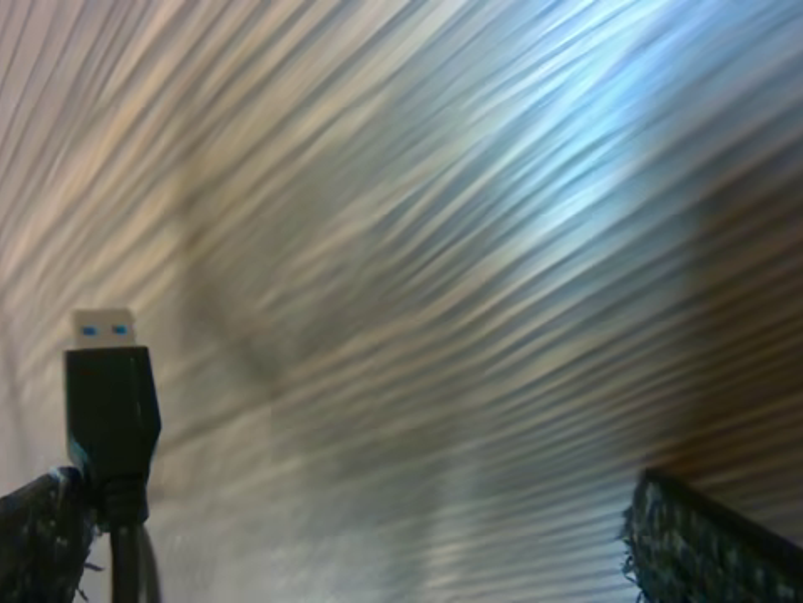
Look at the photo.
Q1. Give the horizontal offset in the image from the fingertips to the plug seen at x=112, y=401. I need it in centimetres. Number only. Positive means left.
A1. +4.8

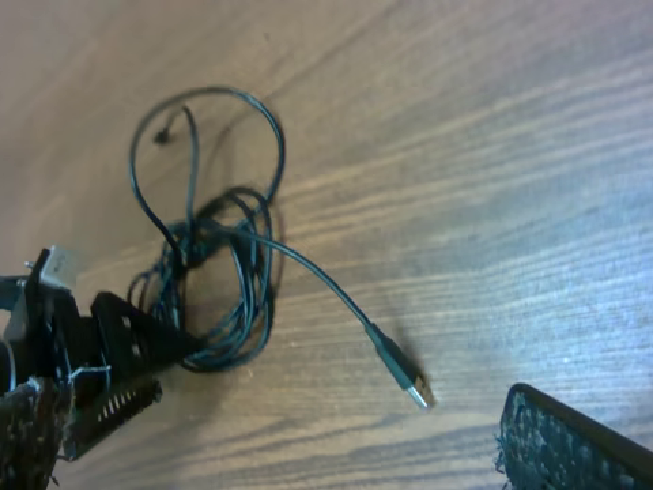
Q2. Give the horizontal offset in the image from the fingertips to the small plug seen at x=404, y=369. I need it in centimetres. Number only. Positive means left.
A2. -6.2

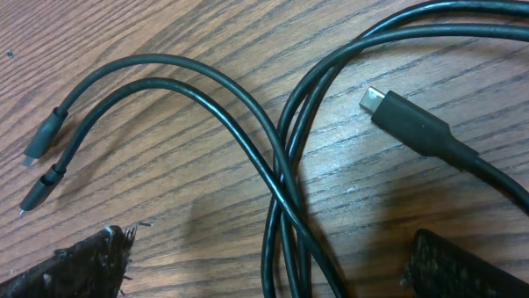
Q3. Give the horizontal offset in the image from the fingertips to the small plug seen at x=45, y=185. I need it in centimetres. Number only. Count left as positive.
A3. +11.9

